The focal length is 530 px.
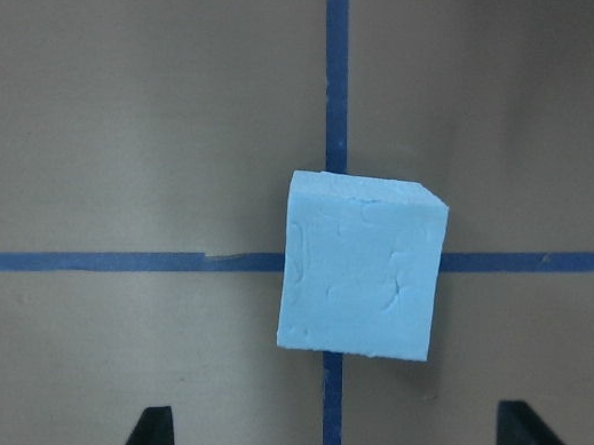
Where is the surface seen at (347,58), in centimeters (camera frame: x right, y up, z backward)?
(2.2, 7.3, -23.7)

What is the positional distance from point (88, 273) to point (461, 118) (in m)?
0.19

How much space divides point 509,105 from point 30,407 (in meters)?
0.29

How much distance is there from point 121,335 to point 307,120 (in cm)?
14.4

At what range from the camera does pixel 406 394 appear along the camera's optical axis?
27.5cm

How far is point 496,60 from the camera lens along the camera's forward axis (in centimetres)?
23.5

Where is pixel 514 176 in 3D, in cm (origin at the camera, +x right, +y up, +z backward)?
(10.0, 2.1, -24.7)

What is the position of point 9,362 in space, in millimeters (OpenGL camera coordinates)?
(-151, -74, -277)

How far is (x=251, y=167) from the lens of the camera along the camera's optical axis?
0.817 feet

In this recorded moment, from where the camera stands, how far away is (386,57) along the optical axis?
0.774 ft

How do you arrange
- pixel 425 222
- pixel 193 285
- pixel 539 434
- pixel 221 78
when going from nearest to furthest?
1. pixel 539 434
2. pixel 425 222
3. pixel 221 78
4. pixel 193 285

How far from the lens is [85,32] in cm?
23.7

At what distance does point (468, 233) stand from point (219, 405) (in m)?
0.15

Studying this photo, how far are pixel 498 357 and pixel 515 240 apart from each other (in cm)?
6.1

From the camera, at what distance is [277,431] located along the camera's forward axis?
28.2 cm

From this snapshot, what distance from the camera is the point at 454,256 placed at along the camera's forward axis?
0.26m

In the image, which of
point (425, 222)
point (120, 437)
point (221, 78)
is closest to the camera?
point (425, 222)

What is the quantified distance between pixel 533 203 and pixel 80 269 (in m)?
0.22

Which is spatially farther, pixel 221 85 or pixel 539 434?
pixel 221 85

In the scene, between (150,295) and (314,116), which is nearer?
(314,116)

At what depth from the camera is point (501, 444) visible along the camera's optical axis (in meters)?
0.14

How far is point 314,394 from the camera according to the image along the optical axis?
0.28 metres
